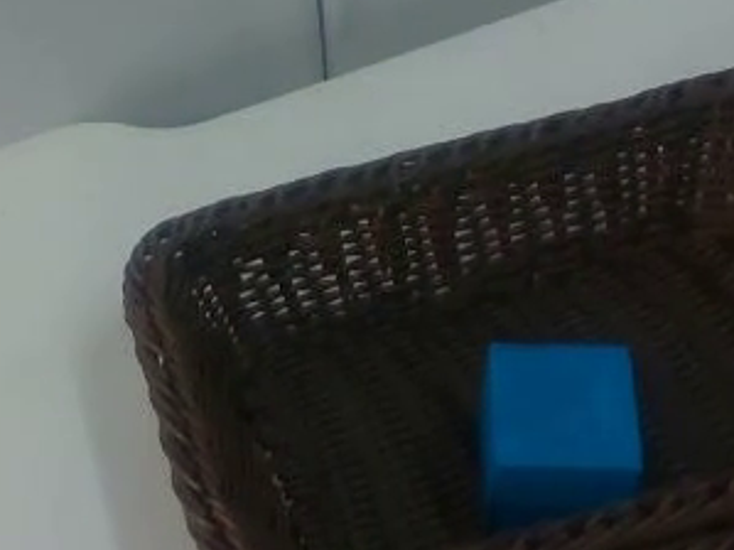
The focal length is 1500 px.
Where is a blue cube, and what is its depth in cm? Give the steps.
Location: (560, 418)
Endpoints: (482, 437), (639, 437)
Size in the image = 639 - 482 = 157 px
Actual size ≈ 5.2 cm
Distance from the camera = focal length * actual size / size in the image = 1500 * 5.2 / 157 = 49.7 cm
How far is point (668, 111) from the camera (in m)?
0.603
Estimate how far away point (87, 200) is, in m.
0.695
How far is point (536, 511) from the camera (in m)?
0.517
